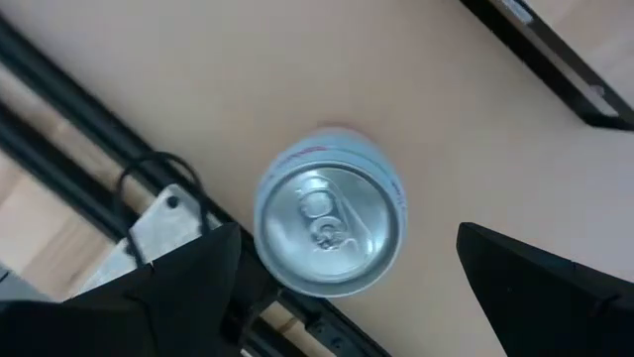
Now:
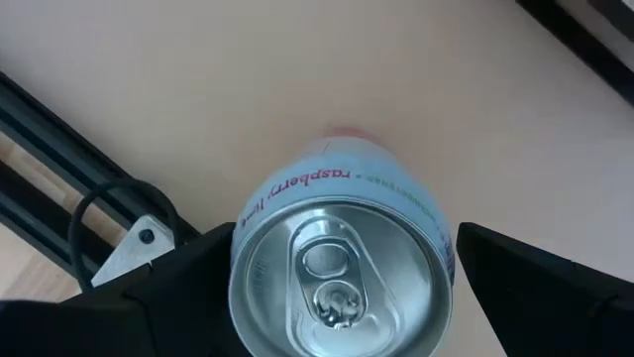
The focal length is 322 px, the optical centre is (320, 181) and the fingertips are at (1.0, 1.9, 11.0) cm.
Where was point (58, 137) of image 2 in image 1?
[101, 114]
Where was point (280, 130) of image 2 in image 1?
[285, 120]
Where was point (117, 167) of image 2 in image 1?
[149, 142]
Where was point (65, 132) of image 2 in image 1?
[103, 109]
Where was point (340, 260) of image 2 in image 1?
[328, 204]
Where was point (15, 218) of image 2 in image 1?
[58, 183]
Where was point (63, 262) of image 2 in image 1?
[98, 223]
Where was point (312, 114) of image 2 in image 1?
[311, 110]
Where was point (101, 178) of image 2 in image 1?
[136, 151]
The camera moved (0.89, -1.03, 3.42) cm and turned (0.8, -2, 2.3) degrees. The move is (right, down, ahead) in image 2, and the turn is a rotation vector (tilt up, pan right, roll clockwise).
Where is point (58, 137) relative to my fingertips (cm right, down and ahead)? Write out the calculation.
Match in image 1: (101, 114)
Lens distortion: small
Without the rotation = (101, 114) rotated by (-0.8, 2, -2.3) degrees = (115, 129)
Shift in x = 115 − 58 = 57 px
Pixels from centre = 115 − 320 = -205 px
Depth = (focal length × move right − pixels from centre × move ahead) ÷ shift = (322 × 0.89 − (-205) × 3.42) ÷ 57 = (286.58 − (-701.1)) ÷ 57 = 987.68 ÷ 57 = 17.3 cm
Right of the camera ≈ -14.3 cm
Down from the camera ≈ -2.4 cm
From the fingertips = (right, down, depth) − fingertips = (-14.3, -2.4, 17.3) − (1.0, 1.9, 11.0) = (-15.3, -4.3, 6.3) cm
If I closed now, would that point be between the fingertips? no
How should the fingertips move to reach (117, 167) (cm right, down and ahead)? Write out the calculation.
Match in image 1: (149, 142)
Lens distortion: small
Without the rotation = (149, 142) rotated by (-0.8, 2, -2.3) degrees = (162, 154)
Shift in x = 162 − 117 = 45 px
Pixels from centre = 162 − 320 = -158 px
Depth = (focal length × move right − pixels from centre × move ahead) ÷ shift = (322 × 0.89 − (-158) × 3.42) ÷ 45 = (286.58 − (-540.36)) ÷ 45 = 826.94 ÷ 45 = 18.4 cm
Right of the camera = (x − centre x) × depth ÷ focal length = (117 − 320) × 18.4 ÷ 322 = -11.6 cm
Down from the camera = (y − centre y) × depth ÷ focal length = (167 − 181) × 18.4 ÷ 322 = -0.8 cm
From the fingertips = (right, down, depth) − fingertips = (-11.6, -0.8, 18.4) − (1.0, 1.9, 11.0) = (-12.6, -2.7, 7.4) cm
If I closed now, would that point be between the fingertips? no
